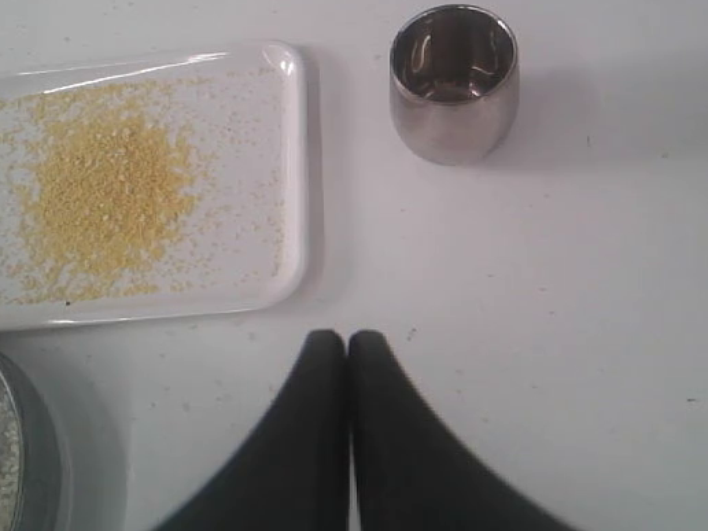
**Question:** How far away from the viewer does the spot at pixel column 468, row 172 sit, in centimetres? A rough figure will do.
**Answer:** It's about 43 centimetres away.

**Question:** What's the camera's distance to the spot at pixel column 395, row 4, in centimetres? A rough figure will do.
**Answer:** Roughly 48 centimetres from the viewpoint.

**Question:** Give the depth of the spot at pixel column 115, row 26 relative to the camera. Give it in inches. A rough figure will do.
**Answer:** Approximately 20 inches.

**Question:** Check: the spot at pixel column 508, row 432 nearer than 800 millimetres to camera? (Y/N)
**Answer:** Y

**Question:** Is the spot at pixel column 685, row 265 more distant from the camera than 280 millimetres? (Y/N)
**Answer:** Y

